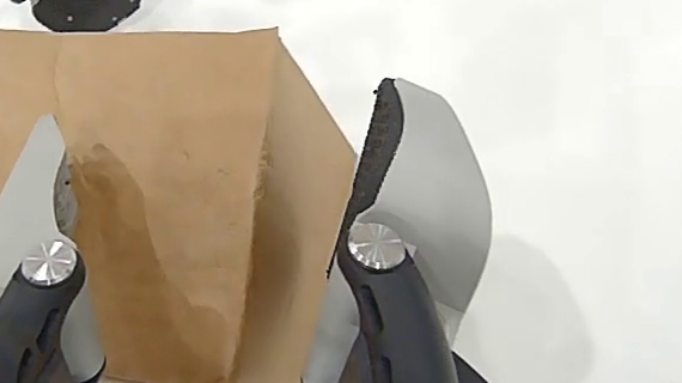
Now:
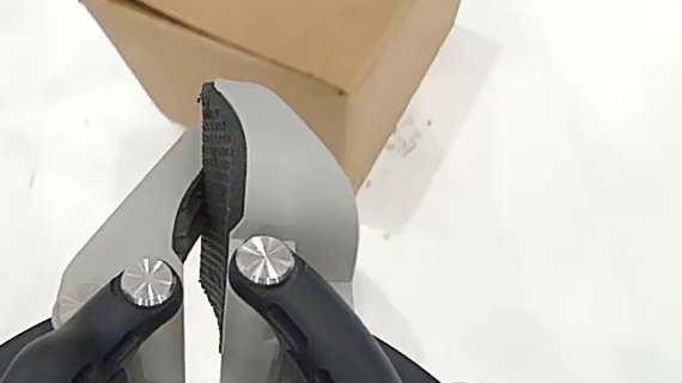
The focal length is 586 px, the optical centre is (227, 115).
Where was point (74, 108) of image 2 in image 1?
hidden
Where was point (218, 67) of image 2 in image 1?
hidden
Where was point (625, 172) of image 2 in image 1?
out of view
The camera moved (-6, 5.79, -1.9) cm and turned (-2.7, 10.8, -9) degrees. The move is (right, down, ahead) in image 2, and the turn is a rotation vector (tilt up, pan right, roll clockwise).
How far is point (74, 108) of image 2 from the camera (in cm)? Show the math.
In image 1: hidden, so can't triangulate
Depth ≈ 23.8 cm
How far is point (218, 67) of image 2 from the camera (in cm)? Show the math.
In image 1: hidden, so can't triangulate
Depth ≈ 14.9 cm
